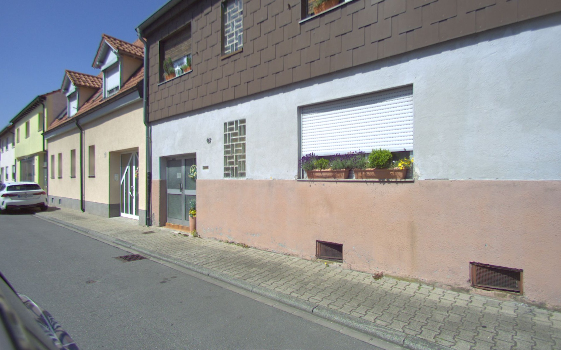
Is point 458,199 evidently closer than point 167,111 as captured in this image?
Yes

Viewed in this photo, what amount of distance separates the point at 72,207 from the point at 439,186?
1609 centimetres

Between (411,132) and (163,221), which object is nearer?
(411,132)

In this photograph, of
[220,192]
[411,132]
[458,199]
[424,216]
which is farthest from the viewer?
[220,192]

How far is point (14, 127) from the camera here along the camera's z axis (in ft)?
86.2

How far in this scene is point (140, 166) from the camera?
9.25m

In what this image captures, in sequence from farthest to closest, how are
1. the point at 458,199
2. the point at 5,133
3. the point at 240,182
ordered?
the point at 5,133, the point at 240,182, the point at 458,199

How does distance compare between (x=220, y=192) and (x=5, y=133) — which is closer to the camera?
(x=220, y=192)

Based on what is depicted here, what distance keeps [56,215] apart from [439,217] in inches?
597

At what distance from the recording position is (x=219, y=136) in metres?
6.76

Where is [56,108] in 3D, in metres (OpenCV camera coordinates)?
(-13.74, -4.01, 18.21)

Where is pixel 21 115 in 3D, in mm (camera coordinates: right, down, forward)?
(-19223, -4341, 22004)

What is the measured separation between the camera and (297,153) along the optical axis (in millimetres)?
5302

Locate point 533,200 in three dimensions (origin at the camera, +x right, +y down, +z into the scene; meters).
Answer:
(2.80, 0.28, 3.18)

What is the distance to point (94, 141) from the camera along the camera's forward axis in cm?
1218

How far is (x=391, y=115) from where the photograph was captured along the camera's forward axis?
4.29 metres

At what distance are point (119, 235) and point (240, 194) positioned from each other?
6.57 m

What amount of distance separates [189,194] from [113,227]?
135 inches

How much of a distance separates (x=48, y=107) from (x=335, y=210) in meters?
20.5

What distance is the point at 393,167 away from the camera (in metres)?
4.16

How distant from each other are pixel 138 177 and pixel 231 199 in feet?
14.5

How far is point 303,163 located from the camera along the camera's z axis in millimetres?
5213

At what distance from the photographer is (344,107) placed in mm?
4815
